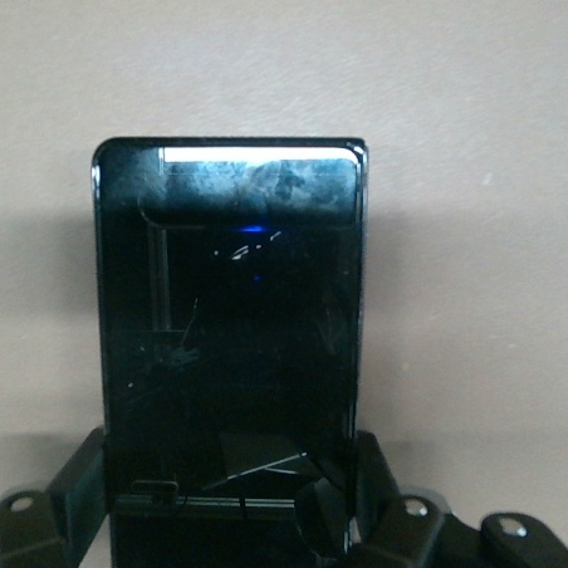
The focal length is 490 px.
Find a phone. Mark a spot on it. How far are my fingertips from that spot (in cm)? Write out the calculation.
Where the fingertips would meet: at (237, 450), depth ~ 16.4 cm
Phone: at (231, 239), depth ~ 12.6 cm
Ahead = object depth - fingertip depth = 12.6 - 16.4 = -3.8 cm
Right of the fingertips ~ 0.1 cm
Down from the fingertips ~ -6.9 cm
Straight-line distance = sqrt(ahead**2 + right**2 + down**2) = sqrt((-3.8)**2 + 0.1**2 + (-6.9)**2) = 7.9 cm
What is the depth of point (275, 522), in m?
0.14
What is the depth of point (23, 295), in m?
0.14
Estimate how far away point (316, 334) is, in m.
0.13
